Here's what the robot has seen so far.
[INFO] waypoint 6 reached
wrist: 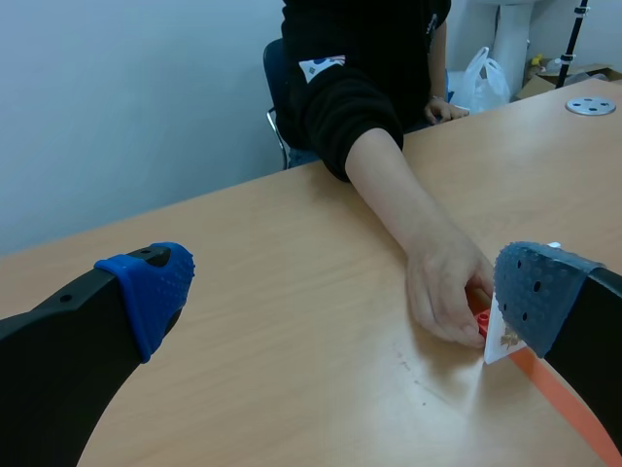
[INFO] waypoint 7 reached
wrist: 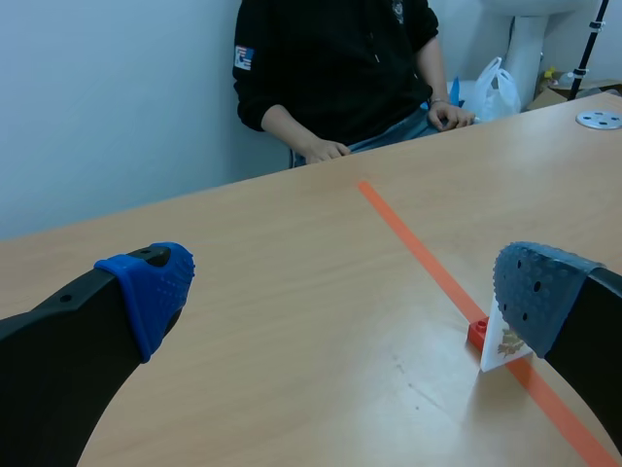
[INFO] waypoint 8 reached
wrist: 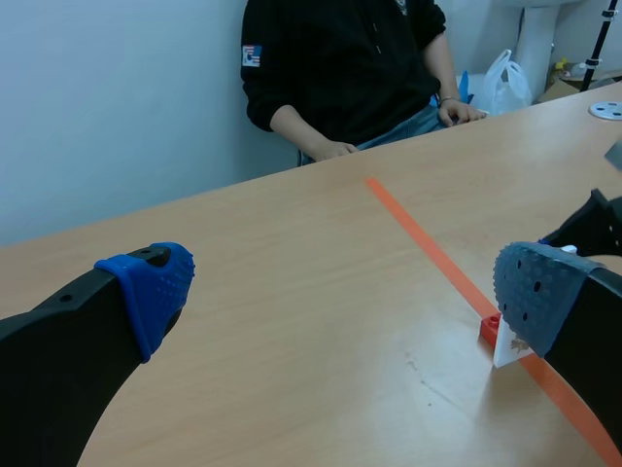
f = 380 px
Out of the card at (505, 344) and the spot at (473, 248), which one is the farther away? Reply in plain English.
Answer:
Farther: the spot at (473, 248)
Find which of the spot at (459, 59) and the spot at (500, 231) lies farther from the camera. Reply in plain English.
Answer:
the spot at (459, 59)
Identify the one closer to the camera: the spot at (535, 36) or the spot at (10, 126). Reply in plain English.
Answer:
Pretty sure it's the spot at (10, 126).
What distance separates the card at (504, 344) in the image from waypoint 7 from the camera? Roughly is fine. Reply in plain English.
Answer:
32 cm from the camera.
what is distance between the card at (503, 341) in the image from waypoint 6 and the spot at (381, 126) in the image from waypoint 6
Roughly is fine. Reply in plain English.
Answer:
The distance is about 31 cm.
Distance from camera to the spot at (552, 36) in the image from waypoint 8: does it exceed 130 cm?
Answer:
yep
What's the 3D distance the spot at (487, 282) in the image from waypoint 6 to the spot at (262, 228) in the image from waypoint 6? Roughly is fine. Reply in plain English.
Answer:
~29 cm
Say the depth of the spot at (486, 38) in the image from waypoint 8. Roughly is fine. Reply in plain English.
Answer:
It's about 227 cm away.
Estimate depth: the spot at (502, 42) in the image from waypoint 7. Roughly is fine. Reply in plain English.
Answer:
It's about 220 cm away.
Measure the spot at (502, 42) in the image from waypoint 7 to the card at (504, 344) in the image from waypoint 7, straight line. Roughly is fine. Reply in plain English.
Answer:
approx 244 cm
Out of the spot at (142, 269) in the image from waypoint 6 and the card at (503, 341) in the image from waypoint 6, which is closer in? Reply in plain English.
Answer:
The spot at (142, 269) in the image from waypoint 6, by the look of it.
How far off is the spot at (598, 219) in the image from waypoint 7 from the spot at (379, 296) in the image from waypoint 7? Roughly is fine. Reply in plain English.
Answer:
I'd say 30 cm.
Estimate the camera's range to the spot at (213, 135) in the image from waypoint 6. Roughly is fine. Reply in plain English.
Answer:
99 cm or so.
